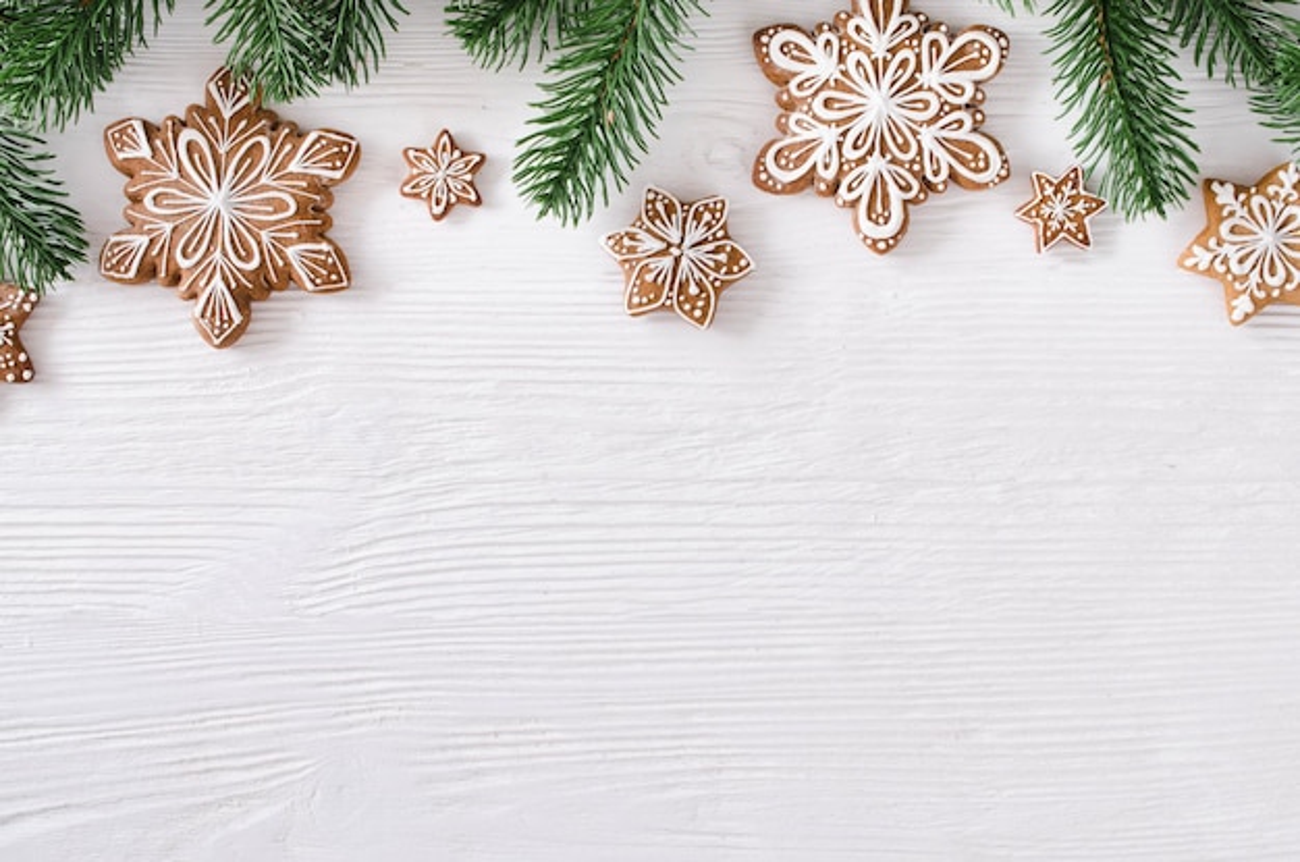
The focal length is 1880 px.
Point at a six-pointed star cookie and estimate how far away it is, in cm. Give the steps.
Position in the image: (227, 206)
Endpoints: (129, 204), (327, 208)
Apparent span = sqrt((327 - 129)^2 + (208 - 204)^2) = 198 px
Physical span ≈ 7.9 cm
Distance = focal length * physical span / apparent span = 1880 * 7.9 / 198 = 75.0 cm
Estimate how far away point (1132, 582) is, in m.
0.78
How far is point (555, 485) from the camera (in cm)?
76.9
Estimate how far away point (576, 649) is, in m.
0.77
